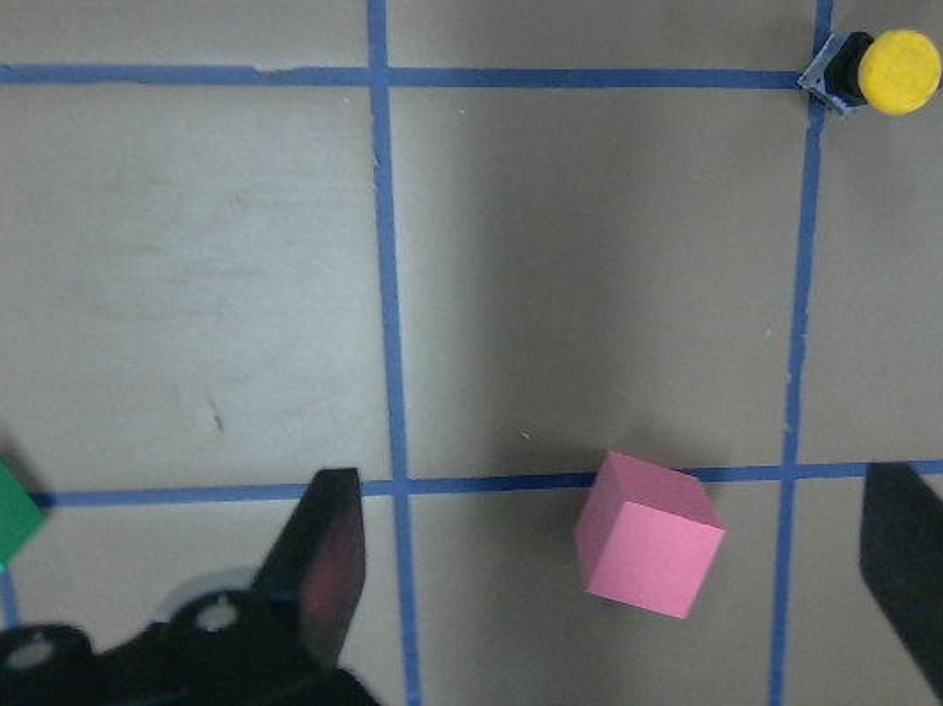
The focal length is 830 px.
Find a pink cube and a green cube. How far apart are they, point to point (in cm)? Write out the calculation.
Pink cube: pixel (650, 530), depth ≈ 44.9 cm
Green cube: pixel (6, 516), depth ≈ 45.4 cm
Offset across the image ≈ 35.2 cm
Depth offset = 45.4 − 44.9 = 0.5 cm
Straight-line distance = √(offset across the image² + depth offset²) = √(35.2² + 0.5²) = 35.2 cm
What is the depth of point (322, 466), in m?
0.49
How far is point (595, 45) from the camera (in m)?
0.44
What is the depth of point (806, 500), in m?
0.52
